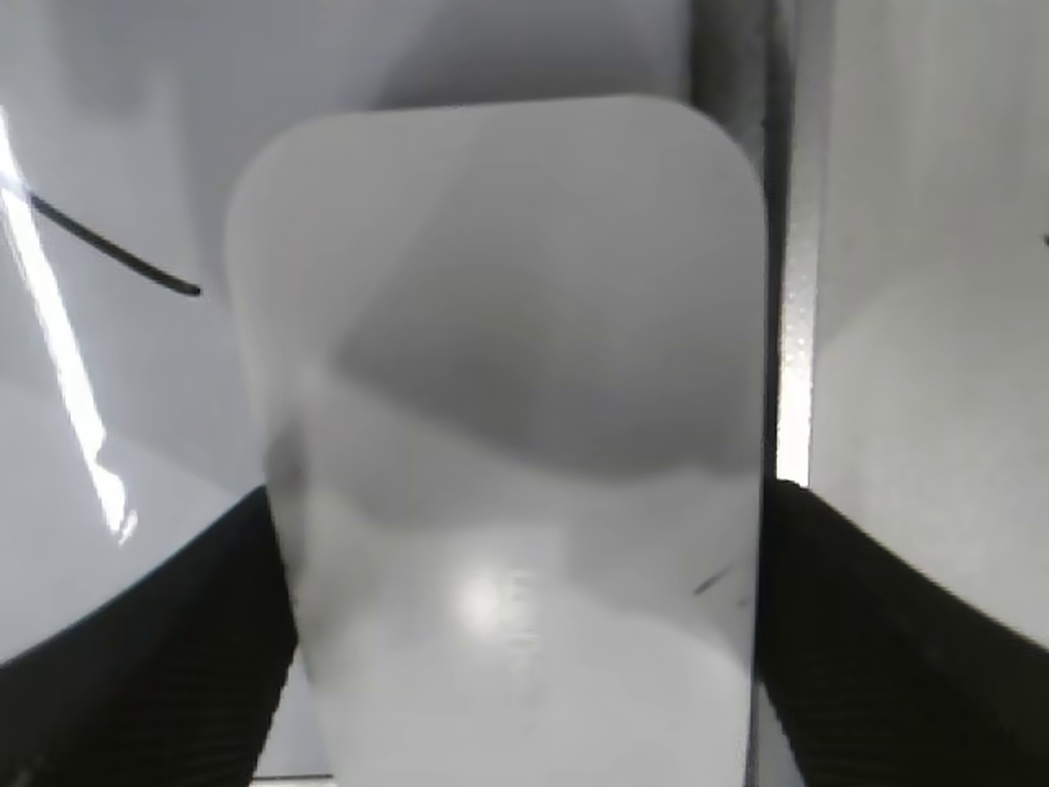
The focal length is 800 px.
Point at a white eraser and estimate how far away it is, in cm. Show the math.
Position in the image: (508, 328)
Opposite edges: (266, 441), (759, 441)
Span in pixels = 759 − 266 = 493 px
Real span ≈ 5.9 cm
Distance = focal length × real span ÷ span in pixels = 800 × 5.9 ÷ 493 = 9.6 cm
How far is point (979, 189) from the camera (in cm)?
12.3
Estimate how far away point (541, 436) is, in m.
0.095
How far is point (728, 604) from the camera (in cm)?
10.4
